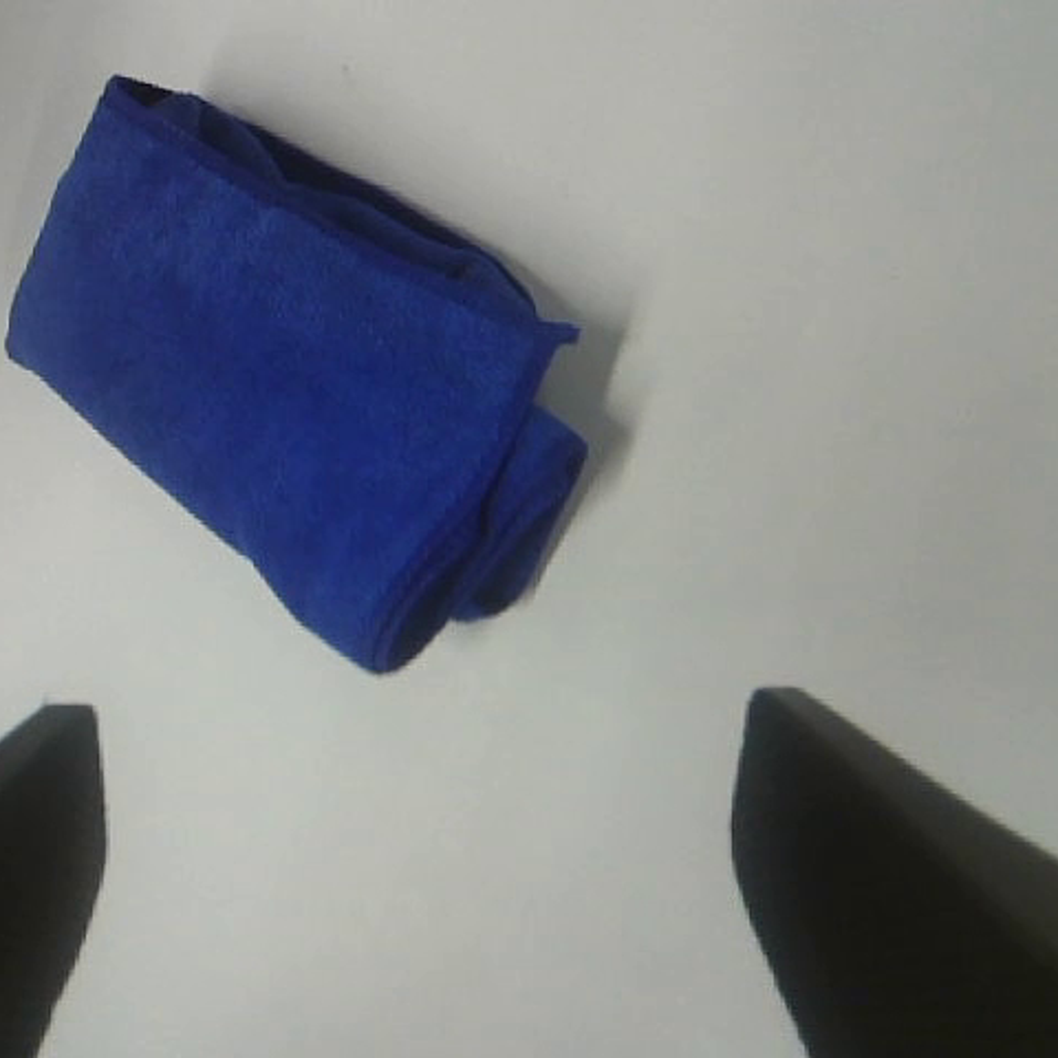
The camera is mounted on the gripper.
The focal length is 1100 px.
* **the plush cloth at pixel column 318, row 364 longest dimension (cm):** 16.3
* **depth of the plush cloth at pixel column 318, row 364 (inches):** 10.6
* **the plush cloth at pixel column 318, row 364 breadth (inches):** 4.3
